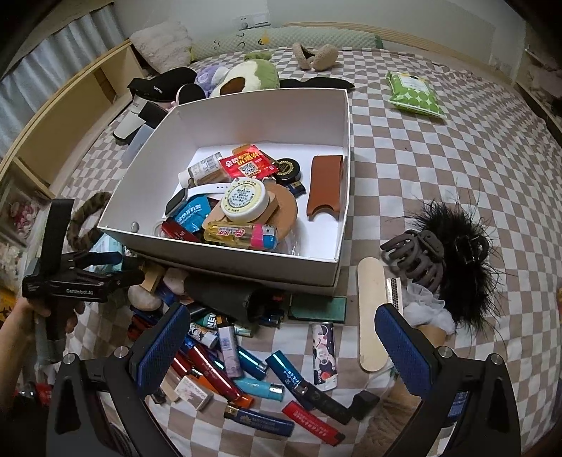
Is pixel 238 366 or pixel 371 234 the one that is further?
pixel 371 234

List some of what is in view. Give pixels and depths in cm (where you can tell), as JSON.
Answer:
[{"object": "green wipes pack", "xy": [414, 92], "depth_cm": 36.4}, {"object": "white box", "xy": [338, 243]}, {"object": "brown-and-white checked cover", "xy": [440, 168], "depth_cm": 31.5}]

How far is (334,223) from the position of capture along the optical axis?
0.290 m

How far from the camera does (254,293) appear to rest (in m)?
0.235

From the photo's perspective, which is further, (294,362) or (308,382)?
(294,362)

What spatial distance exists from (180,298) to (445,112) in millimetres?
715

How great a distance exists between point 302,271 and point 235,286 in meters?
0.083

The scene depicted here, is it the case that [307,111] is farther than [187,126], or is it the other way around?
[187,126]

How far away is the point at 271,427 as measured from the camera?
166 millimetres

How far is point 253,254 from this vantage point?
166 millimetres

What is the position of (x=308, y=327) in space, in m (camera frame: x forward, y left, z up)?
(0.234, -0.031, -0.114)

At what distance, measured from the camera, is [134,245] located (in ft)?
0.791

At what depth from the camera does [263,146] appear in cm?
39.0

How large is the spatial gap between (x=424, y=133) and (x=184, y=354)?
1.903ft

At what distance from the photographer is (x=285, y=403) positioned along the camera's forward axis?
0.188 meters

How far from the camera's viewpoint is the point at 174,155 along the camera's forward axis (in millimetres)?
363

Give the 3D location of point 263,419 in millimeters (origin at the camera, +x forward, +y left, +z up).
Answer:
(172, 20, -209)

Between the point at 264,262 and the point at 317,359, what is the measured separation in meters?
0.129
